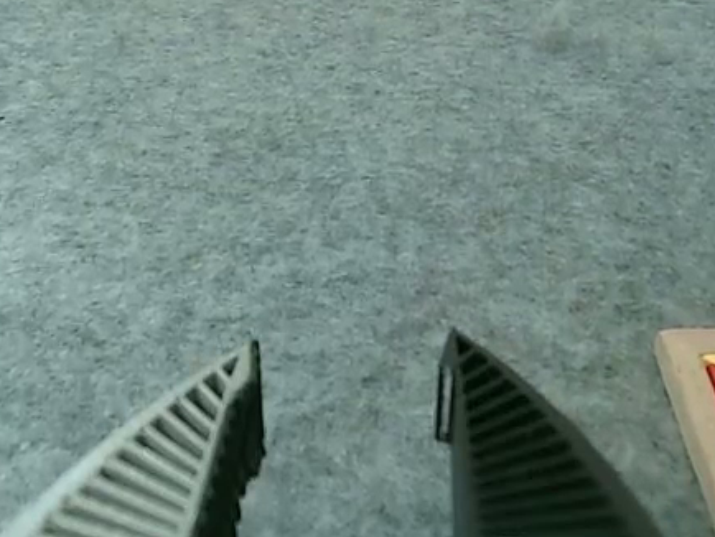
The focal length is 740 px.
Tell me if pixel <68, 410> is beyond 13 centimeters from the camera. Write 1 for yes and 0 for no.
1
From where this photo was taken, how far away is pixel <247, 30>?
37.9 centimeters
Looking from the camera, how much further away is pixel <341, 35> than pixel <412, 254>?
10.4 centimeters
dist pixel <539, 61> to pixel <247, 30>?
14.8 centimeters
